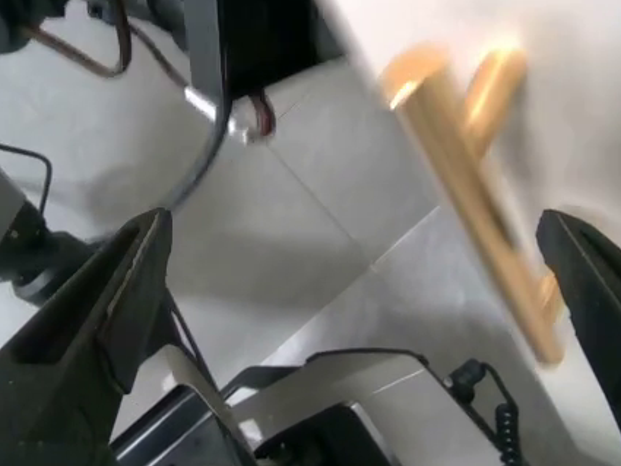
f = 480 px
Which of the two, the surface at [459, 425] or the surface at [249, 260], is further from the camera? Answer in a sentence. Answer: When the surface at [459, 425] and the surface at [249, 260] are compared by camera distance, the farther is the surface at [249, 260].
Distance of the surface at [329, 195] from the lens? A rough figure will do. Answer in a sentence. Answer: Relative to the camera, the surface at [329, 195] sits at a depth of 84 centimetres.
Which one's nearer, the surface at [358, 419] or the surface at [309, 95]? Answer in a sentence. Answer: Comparing how far the surface at [358, 419] and the surface at [309, 95] are from the camera, the nearer is the surface at [358, 419].
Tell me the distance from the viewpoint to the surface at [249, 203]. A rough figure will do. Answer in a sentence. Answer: The z-distance from the camera to the surface at [249, 203] is 79 centimetres.
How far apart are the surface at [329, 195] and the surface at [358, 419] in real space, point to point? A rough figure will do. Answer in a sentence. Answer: The distance of the surface at [329, 195] from the surface at [358, 419] is about 39 centimetres.
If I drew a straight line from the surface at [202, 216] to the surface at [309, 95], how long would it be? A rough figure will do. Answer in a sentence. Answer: distance from the surface at [202, 216] to the surface at [309, 95] is roughly 25 centimetres
